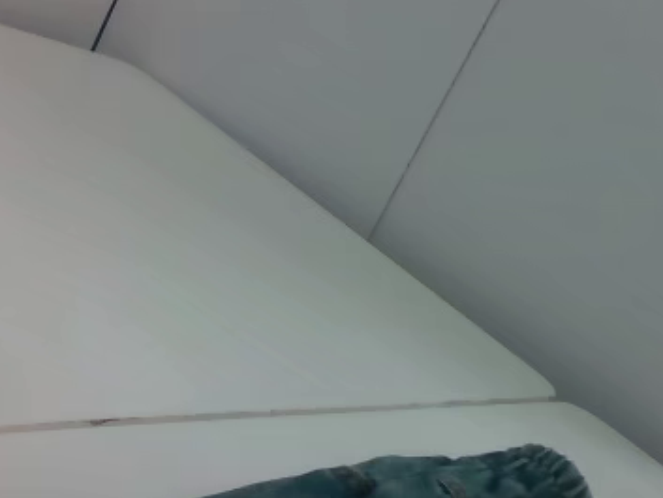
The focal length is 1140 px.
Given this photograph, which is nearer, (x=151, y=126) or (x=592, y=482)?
(x=592, y=482)

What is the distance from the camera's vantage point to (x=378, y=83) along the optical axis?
1043 mm

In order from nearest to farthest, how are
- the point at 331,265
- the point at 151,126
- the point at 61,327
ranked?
the point at 61,327 < the point at 331,265 < the point at 151,126

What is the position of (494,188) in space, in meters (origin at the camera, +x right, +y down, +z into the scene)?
(0.139, -0.051, 0.972)

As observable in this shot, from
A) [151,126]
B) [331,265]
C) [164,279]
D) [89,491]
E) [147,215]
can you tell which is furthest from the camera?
[151,126]

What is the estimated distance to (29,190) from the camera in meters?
0.715

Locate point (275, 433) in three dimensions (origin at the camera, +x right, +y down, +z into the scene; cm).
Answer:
(-2.8, 9.1, 56.8)

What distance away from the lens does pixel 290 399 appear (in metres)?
0.615

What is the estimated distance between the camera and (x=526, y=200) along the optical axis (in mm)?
954

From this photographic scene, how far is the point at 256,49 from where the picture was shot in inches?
44.10

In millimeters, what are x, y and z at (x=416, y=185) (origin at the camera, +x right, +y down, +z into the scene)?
(75, -57, 1017)

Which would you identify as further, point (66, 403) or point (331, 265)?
point (331, 265)

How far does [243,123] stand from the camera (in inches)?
44.42

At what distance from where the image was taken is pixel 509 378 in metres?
0.840

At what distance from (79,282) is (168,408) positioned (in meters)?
0.118

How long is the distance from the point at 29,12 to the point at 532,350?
577 millimetres

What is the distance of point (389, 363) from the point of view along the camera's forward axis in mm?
746

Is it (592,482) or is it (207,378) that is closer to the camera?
(207,378)

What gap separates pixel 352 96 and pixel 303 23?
92 millimetres

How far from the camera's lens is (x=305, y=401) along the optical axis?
0.621 meters

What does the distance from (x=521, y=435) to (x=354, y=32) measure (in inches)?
18.23

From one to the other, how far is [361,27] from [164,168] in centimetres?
25.8

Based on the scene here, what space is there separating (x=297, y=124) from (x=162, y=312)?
482 millimetres
